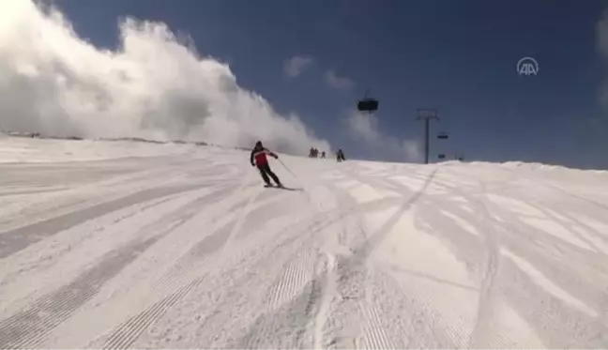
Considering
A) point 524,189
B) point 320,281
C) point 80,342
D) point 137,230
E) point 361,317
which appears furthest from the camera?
point 524,189

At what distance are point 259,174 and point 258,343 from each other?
45.2ft

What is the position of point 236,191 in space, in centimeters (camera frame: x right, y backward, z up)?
(-185, -1134, -47)

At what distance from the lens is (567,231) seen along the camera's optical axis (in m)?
8.10

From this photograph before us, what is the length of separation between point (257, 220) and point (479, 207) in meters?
5.79

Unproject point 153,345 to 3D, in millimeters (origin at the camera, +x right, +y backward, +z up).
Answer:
(-1236, -3373, -1401)

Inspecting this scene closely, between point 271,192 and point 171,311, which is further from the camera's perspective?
point 271,192

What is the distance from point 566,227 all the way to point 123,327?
8403 millimetres

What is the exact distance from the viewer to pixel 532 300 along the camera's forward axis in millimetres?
4879

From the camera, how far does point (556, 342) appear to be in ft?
13.0

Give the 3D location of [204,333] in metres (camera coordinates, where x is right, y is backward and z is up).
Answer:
(-0.88, -3.60, -1.39)

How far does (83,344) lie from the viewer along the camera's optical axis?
3.32 meters

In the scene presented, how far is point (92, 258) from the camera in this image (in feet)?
16.8

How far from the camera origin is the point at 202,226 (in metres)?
7.09

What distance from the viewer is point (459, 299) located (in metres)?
4.84

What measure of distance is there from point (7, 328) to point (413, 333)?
3578 millimetres

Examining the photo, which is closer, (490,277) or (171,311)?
(171,311)

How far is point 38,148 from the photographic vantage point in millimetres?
19625

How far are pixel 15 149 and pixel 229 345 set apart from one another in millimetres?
18621

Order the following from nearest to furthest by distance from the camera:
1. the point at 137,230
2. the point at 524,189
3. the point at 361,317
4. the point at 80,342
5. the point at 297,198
the point at 80,342 < the point at 361,317 < the point at 137,230 < the point at 297,198 < the point at 524,189

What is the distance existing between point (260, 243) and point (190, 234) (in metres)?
1.16

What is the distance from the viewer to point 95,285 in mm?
4379

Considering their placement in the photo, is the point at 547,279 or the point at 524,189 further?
the point at 524,189
